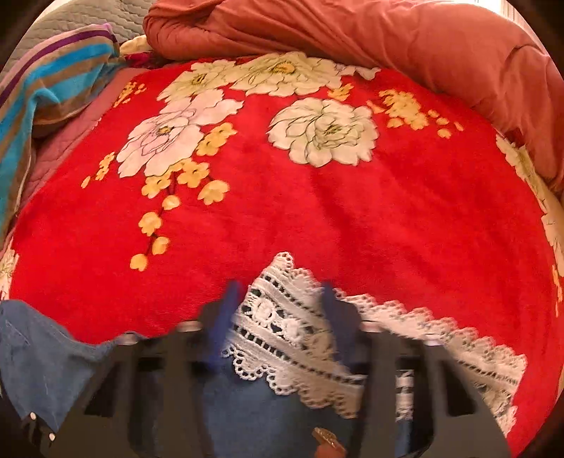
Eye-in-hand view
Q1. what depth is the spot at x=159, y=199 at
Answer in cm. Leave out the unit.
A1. 15.9

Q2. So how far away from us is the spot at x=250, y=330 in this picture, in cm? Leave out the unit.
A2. 10.2

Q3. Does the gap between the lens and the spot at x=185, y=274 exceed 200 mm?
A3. no

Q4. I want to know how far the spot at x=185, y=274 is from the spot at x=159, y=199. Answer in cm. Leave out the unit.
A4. 7.3

